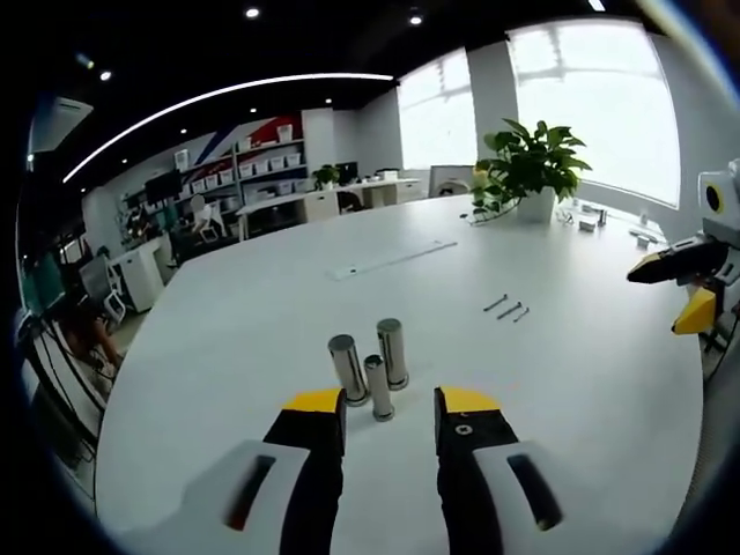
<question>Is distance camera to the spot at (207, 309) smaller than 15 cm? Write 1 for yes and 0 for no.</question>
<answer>0</answer>
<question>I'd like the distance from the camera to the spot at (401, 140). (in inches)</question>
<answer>159.9 in.</answer>
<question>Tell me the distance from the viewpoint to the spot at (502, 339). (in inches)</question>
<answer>9.7 in.</answer>
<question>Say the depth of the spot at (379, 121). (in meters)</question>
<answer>4.474 m.</answer>
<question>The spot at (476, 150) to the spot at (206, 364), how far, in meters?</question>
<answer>3.278 m.</answer>
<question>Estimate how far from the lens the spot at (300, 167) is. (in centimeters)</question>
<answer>467.5 cm.</answer>
